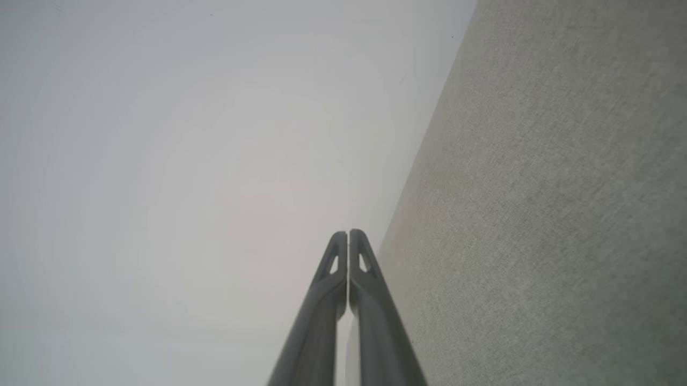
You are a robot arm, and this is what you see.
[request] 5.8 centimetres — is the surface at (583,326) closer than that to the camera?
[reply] No
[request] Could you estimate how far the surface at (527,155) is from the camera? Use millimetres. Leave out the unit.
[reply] 178
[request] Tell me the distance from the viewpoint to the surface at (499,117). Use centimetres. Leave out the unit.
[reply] 21.5
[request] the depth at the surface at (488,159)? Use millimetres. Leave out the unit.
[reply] 221
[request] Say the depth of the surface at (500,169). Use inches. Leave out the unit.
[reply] 8.0
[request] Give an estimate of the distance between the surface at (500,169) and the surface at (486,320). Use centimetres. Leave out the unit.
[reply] 11.5
